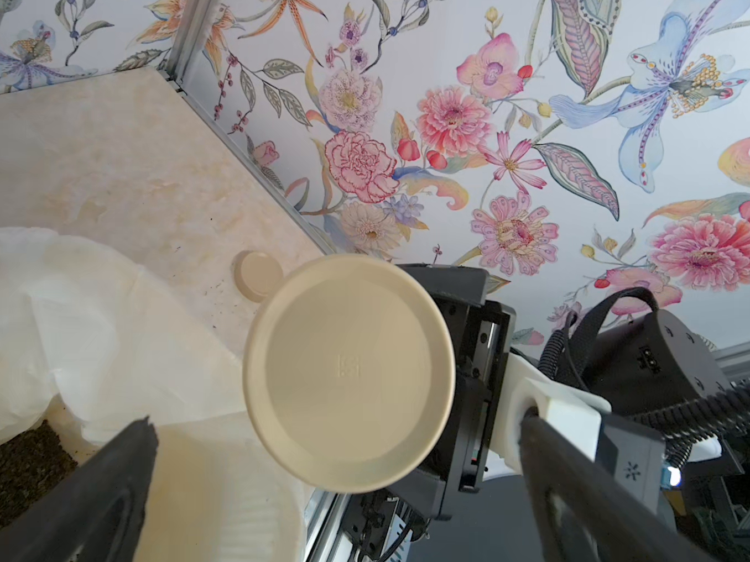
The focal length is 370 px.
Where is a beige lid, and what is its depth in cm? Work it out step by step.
Pixel: (350, 365)
Edges: (243, 373), (454, 373)
Size in pixels = 454 − 243 = 211 px
Actual size ≈ 7.5 cm
Distance from the camera = focal length × actual size / size in pixels = 370 × 7.5 / 211 = 13.2 cm
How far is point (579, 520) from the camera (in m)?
0.08
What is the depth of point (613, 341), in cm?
22.7
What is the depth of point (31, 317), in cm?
23.2
